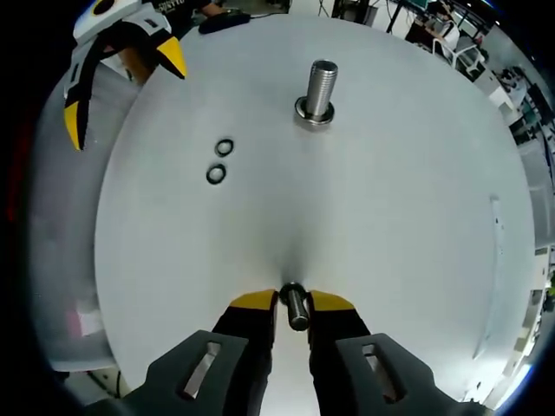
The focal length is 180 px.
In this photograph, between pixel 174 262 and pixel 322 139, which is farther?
pixel 322 139

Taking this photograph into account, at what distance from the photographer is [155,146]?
15.6 cm

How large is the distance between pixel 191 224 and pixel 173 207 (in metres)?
0.025

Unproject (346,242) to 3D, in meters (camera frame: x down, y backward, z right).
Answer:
(0.024, -0.138, 0.049)

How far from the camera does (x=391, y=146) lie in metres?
0.157

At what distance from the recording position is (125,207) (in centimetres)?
14.3

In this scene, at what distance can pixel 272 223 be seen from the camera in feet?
0.460

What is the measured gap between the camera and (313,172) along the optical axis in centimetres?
14.9

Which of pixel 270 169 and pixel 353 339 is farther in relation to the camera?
pixel 270 169

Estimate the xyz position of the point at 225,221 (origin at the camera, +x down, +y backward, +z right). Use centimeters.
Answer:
(0.8, -14.0, -4.5)

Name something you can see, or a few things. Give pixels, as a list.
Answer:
- small bolt [294, 308]

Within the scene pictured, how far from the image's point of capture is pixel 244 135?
156 millimetres

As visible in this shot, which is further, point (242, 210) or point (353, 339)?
point (242, 210)

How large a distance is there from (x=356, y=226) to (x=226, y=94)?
0.191 m

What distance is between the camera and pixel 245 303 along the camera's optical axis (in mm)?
84

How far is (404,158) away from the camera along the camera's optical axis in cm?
15.5

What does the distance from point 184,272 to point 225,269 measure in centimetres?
3.8

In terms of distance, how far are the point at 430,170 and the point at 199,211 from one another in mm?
239
